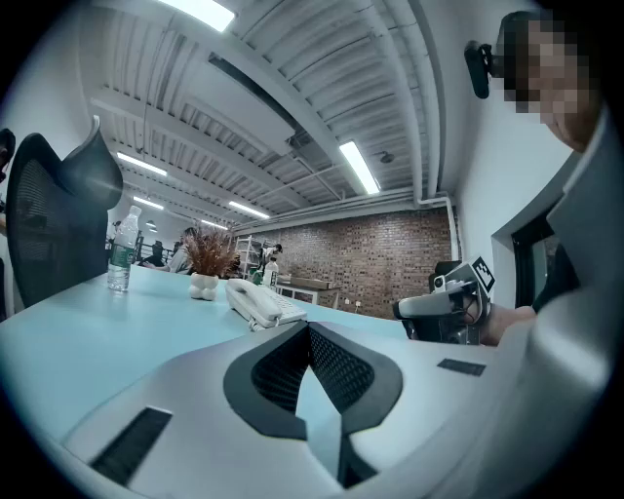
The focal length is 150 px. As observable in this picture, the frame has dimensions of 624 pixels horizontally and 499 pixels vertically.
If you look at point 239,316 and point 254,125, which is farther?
point 254,125

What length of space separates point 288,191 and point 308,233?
148.6cm

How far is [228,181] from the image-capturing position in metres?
3.385

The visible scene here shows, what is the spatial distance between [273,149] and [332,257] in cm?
294.7

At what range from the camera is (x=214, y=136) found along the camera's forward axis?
1.952 meters

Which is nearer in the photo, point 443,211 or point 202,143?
point 202,143

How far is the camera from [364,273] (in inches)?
137.28

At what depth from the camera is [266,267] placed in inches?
27.84

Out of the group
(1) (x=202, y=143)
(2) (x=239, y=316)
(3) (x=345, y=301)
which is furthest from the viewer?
(3) (x=345, y=301)

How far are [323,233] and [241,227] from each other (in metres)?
3.541

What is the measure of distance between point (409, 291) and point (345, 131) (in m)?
3.399

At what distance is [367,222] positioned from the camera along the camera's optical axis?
12.114 ft

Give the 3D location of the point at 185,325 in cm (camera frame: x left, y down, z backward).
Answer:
(25.8, 15.5, -22.4)

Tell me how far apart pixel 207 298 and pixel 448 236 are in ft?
13.310

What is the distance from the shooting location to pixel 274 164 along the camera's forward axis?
9.100 ft

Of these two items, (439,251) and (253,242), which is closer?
(439,251)

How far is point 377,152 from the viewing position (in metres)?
2.267

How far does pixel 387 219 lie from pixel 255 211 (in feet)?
12.354

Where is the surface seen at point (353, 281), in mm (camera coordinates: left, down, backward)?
(-1023, 813, -3583)

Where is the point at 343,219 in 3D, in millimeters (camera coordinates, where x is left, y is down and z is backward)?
(-875, -829, -4066)

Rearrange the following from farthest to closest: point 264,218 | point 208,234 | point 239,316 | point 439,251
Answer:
point 264,218 → point 439,251 → point 208,234 → point 239,316

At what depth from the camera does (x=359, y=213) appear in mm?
3593

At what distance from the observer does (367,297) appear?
10.888 ft
